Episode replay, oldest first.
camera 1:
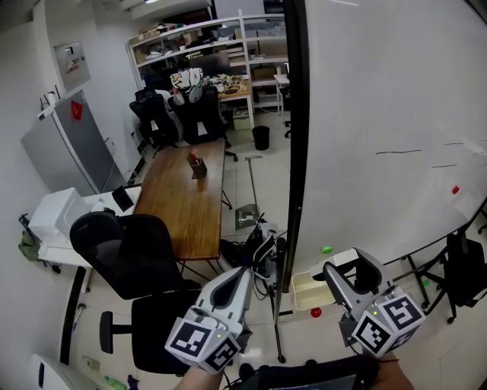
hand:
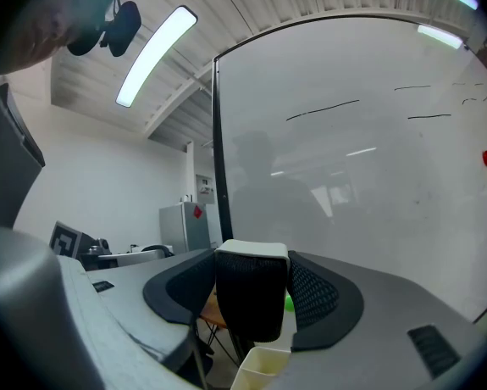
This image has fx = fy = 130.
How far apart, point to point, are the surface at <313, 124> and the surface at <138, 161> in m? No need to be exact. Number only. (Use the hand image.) 2.9
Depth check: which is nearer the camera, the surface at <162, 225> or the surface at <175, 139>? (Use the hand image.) surface at <162, 225>
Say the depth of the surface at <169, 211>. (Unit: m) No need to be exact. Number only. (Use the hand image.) 2.0
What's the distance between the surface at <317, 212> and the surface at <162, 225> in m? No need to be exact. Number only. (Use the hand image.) 2.6
